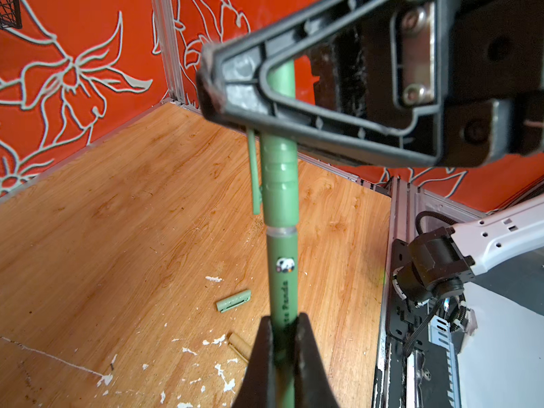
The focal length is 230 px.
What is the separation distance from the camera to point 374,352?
0.373 m

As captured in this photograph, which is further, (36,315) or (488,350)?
(488,350)

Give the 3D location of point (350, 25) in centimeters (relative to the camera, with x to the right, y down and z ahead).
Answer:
(2.5, -5.3, 7.0)

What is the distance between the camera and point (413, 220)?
561mm

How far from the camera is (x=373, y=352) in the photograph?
1.222 feet

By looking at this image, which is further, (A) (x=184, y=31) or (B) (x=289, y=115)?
(A) (x=184, y=31)

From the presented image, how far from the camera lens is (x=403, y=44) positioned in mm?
77

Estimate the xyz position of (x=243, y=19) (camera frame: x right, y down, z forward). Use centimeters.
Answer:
(-6.9, -42.3, 54.8)

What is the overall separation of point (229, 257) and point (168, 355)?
0.162 meters

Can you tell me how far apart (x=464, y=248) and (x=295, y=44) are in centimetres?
38.8

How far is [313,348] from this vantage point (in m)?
0.076

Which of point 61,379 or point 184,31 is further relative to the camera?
point 184,31

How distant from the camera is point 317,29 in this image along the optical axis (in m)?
0.067

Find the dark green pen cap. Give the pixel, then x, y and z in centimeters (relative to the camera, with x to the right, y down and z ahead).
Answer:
[279,184], at (0.3, -0.6, 7.5)

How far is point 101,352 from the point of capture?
0.333 m

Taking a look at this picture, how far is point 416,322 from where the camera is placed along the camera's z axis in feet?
1.329

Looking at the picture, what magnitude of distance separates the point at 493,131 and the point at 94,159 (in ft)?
2.180

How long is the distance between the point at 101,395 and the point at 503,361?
0.621 metres
